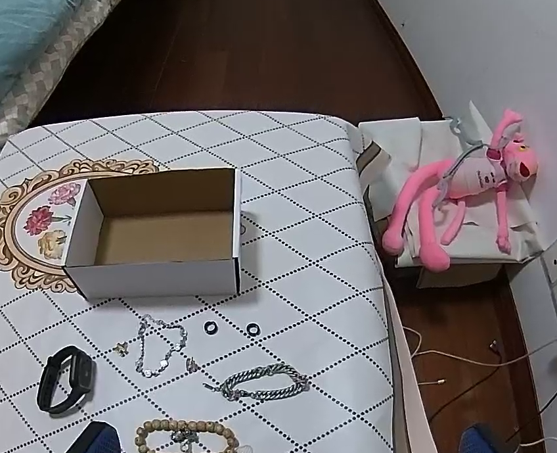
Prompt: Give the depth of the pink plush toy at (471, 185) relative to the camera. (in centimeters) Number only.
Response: 84.7

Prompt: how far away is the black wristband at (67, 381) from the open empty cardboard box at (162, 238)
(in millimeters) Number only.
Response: 197

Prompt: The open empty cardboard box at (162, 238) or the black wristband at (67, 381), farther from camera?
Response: open empty cardboard box

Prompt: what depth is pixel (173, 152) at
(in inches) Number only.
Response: 22.1

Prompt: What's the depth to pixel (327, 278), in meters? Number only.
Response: 0.449

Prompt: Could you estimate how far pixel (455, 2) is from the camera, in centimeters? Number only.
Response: 108.7

